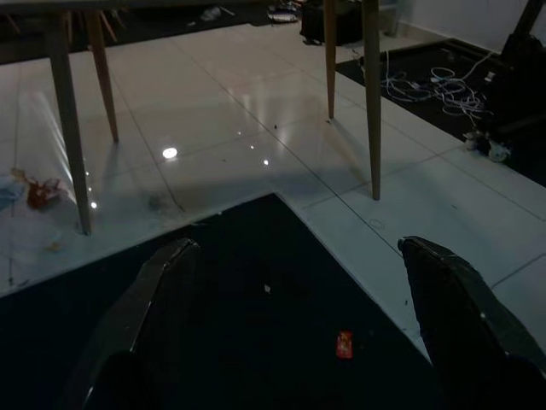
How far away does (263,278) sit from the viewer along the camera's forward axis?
1018 mm

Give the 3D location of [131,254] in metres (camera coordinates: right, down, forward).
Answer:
(-0.453, 0.162, 1.088)

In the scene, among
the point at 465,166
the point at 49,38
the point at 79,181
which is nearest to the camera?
the point at 49,38

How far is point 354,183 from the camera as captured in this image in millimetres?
1361

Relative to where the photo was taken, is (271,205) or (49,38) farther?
(271,205)

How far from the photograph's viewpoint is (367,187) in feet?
4.41

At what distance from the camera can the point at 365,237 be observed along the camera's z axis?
1.15 meters

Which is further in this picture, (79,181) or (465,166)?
(465,166)

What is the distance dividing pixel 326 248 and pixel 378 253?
16.3 centimetres

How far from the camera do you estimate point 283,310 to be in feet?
3.10

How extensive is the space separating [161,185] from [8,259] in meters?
0.54

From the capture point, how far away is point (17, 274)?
1043 millimetres

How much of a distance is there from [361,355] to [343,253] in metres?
0.32

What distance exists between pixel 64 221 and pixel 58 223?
0.062 ft

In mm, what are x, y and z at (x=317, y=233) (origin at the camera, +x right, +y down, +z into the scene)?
(136, 101, 1159)

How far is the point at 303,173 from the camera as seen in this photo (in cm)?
140.8

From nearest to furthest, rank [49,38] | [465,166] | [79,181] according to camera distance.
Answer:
1. [49,38]
2. [79,181]
3. [465,166]

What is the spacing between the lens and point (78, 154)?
1.03 meters

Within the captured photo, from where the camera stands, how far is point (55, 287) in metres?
1.00

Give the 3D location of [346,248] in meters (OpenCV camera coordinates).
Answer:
(0.222, 0.145, 1.108)

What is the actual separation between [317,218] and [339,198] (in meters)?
0.14

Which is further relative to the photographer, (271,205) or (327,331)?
(271,205)

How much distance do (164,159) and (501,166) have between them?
4.639 feet
